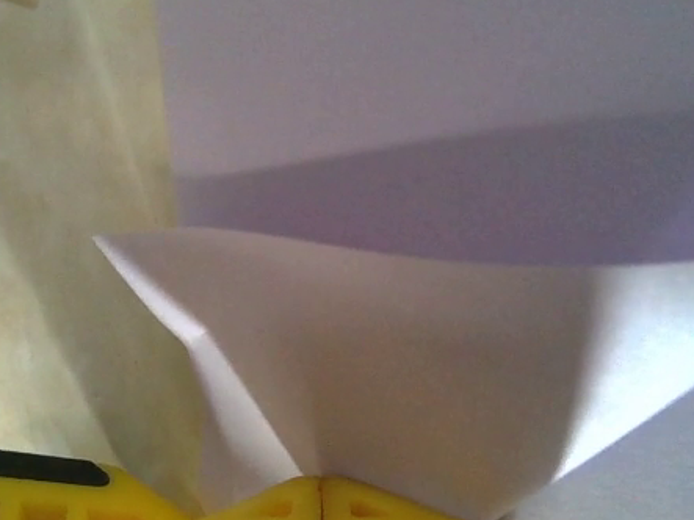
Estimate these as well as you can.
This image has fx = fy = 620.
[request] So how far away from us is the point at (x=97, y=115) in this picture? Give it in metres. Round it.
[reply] I'd estimate 0.11 m.
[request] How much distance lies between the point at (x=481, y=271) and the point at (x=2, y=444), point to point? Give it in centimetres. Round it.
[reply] ~18 cm
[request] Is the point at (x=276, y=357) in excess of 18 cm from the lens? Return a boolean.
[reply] False
